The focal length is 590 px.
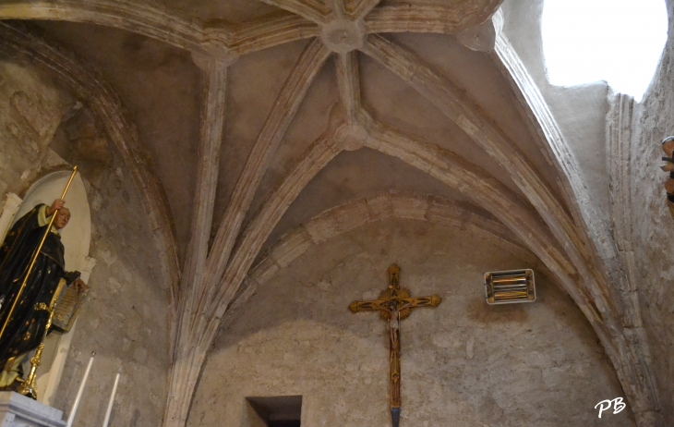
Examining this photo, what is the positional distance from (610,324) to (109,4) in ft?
16.3

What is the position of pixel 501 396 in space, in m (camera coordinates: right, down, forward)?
(1.51, 1.67, 5.40)

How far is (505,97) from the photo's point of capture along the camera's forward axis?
535 centimetres

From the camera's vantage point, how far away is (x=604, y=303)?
5.08 meters

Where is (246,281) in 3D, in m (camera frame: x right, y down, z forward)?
(-1.03, 0.77, 6.70)

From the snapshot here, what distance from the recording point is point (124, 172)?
5.85 m

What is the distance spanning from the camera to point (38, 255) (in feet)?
14.0

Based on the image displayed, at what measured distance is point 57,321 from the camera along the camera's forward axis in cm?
463

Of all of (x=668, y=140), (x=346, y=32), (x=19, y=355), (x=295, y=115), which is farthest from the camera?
(x=295, y=115)

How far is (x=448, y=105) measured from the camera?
550cm

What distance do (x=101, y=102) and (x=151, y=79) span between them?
0.53 m

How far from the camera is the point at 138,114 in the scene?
594cm

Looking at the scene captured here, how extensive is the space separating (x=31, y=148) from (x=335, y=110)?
283 centimetres

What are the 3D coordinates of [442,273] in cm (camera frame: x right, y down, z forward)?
(113, 63, 627)

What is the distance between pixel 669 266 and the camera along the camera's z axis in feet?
14.3

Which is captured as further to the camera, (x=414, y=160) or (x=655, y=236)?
(x=414, y=160)

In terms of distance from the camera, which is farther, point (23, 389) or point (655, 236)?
point (655, 236)

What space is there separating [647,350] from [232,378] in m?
3.95

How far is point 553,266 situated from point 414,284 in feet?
4.77

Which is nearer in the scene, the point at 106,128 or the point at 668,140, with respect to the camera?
the point at 668,140

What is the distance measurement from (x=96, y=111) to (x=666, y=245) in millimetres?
4980

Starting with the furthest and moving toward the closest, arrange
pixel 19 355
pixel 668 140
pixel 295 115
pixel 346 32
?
pixel 295 115 → pixel 346 32 → pixel 19 355 → pixel 668 140

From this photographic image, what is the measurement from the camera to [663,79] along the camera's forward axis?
4.40 meters
